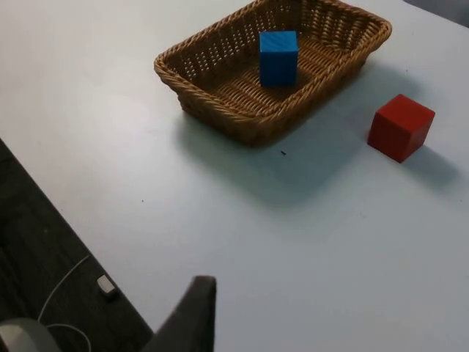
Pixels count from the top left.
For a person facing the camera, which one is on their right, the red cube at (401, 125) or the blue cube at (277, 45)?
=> The blue cube
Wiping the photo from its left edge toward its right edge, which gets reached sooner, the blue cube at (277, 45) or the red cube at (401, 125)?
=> The blue cube
